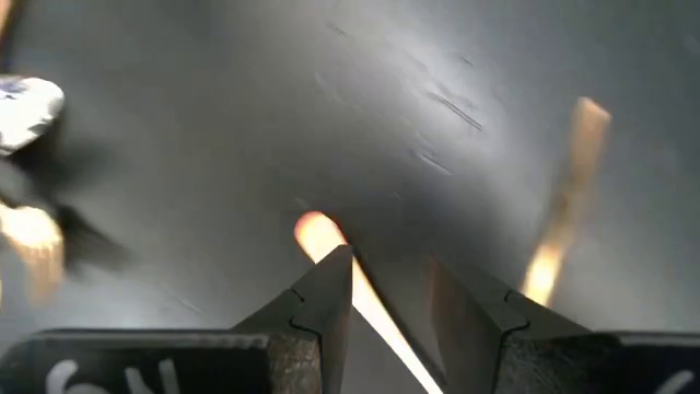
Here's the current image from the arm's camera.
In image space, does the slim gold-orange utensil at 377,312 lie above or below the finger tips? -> The slim gold-orange utensil at 377,312 appears below the finger tips in the shot.
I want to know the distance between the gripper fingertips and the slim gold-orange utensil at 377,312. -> Around 73 mm, I'd say.
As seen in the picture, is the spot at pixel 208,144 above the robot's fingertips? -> Yes.
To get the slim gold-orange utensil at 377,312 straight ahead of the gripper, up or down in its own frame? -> It's down in the gripper's frame.
